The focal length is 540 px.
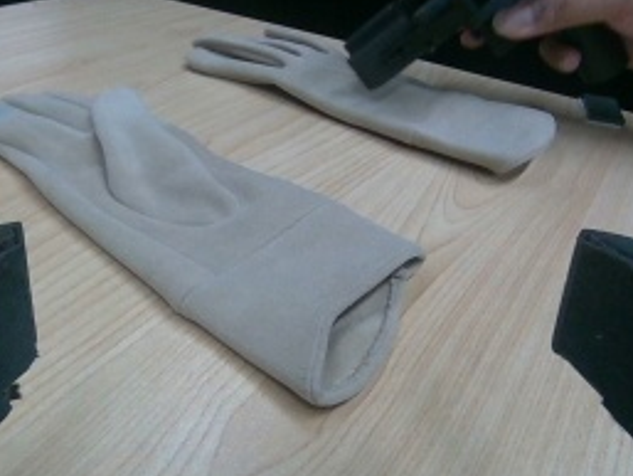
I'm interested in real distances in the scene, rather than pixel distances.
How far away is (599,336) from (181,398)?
0.361 feet

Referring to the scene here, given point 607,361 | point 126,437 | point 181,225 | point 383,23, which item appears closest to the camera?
point 607,361

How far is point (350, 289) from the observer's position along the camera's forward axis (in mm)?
198

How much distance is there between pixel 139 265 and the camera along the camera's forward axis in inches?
7.78

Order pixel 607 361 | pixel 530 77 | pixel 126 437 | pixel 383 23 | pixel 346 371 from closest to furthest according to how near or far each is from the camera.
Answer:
pixel 607 361 → pixel 126 437 → pixel 346 371 → pixel 383 23 → pixel 530 77

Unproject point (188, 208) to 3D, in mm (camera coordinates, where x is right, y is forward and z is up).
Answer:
(-57, 233, 13)

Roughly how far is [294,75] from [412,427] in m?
0.258

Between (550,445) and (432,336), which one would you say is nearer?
(550,445)

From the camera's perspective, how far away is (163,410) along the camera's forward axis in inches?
5.87

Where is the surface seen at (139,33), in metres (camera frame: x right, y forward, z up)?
(-0.152, 0.440, 0.176)

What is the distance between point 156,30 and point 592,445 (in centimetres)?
43.6

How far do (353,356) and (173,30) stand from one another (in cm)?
38.3

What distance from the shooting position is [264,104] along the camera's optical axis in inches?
13.29

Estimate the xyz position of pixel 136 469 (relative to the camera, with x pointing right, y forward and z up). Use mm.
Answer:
(-46, 134, -60)

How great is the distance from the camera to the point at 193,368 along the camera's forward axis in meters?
0.162

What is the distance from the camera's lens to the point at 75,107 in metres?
0.274

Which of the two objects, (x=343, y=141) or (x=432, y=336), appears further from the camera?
(x=343, y=141)

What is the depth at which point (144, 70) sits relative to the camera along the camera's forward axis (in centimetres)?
36.7

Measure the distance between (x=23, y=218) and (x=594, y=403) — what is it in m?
0.218

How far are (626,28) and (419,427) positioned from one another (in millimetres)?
246

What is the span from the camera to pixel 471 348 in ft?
0.611

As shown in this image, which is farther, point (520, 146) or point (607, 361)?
point (520, 146)

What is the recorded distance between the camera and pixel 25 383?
0.486 feet
